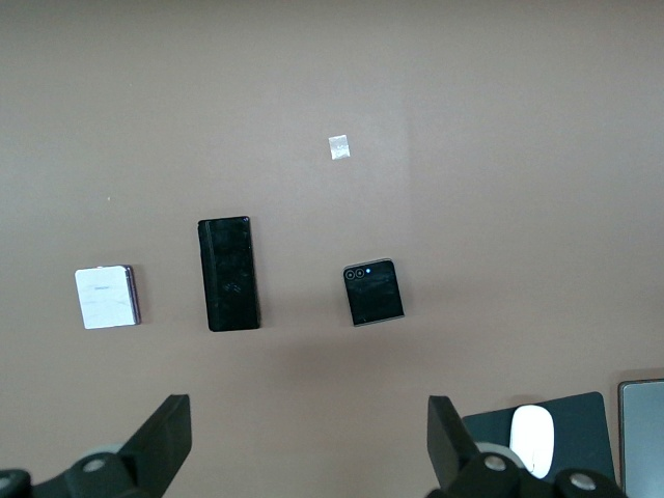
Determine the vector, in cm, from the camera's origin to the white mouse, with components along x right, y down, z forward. 27.3, 25.7, 55.4
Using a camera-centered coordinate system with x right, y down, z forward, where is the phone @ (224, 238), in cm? -15.1, -2.1, 54.9
